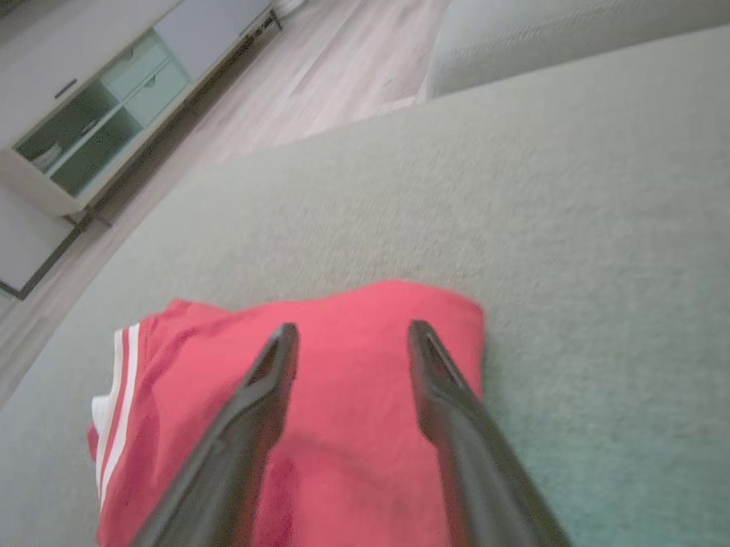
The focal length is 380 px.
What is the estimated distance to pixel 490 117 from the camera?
0.28 m

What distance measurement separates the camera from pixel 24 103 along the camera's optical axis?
1.77m

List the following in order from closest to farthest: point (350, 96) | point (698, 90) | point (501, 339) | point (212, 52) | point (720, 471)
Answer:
1. point (720, 471)
2. point (501, 339)
3. point (698, 90)
4. point (350, 96)
5. point (212, 52)

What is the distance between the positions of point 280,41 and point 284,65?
619mm

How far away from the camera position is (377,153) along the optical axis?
1.047 feet

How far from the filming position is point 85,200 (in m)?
1.75

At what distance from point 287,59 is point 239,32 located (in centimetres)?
59.9

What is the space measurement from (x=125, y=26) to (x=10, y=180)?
3.857ft

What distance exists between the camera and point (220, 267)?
317 mm

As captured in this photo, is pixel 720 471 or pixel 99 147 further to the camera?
pixel 99 147

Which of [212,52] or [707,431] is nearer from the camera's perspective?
[707,431]

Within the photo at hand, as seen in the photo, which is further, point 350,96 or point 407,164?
point 350,96

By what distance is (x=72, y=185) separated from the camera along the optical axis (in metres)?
1.77

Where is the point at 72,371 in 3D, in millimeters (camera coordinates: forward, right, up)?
(344, -288, -95)

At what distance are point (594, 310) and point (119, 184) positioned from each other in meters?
2.60

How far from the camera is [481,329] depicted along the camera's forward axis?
15.6 centimetres

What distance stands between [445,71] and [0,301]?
2622 mm

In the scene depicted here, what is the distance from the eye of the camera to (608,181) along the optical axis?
19.1 centimetres

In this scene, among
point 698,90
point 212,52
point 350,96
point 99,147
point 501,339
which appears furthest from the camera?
point 212,52

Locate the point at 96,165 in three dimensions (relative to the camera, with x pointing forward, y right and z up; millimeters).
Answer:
(1854, -1363, 552)

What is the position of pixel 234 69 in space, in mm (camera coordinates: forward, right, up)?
(2737, -938, 1464)

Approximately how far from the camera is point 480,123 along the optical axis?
0.927ft
